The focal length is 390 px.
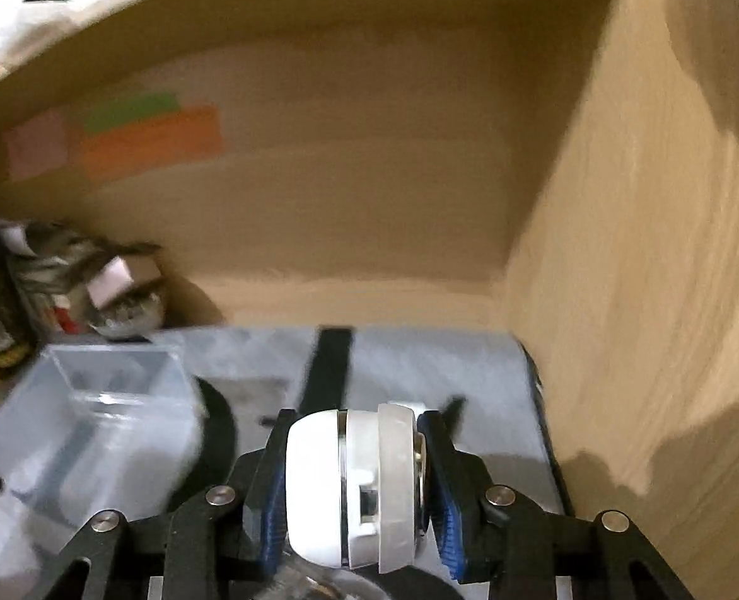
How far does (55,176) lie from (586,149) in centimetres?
61.8

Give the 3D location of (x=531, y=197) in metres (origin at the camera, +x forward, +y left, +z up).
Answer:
(0.332, -0.151, 0.097)

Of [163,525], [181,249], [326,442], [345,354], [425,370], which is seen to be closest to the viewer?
[163,525]

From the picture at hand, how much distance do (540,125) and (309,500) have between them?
33.5cm

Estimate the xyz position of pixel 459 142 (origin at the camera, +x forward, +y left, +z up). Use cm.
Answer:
(37.3, -9.4, 16.4)

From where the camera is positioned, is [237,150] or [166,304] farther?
[166,304]

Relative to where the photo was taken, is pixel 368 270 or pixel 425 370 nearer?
pixel 425 370

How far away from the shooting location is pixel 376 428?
8.6cm

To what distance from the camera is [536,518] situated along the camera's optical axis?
6.5cm

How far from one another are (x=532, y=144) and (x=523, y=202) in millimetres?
62

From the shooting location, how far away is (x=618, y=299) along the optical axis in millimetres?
192

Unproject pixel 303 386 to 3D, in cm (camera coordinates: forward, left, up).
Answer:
(35.9, 6.3, -8.2)

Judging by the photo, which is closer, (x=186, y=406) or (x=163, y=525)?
(x=163, y=525)

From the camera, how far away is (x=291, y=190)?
16.23 inches

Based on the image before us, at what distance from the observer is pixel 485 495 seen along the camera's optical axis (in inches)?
2.92

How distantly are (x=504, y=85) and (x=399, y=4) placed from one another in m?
0.14

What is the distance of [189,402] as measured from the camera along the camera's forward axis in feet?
1.01

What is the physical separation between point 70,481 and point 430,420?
336 millimetres

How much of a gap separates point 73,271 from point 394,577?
470 millimetres

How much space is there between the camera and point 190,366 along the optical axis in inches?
15.04

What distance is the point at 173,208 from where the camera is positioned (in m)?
0.43

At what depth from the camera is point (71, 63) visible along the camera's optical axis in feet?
0.88

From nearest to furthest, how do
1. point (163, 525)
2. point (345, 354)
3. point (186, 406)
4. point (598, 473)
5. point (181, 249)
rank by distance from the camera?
point (163, 525) → point (598, 473) → point (186, 406) → point (345, 354) → point (181, 249)
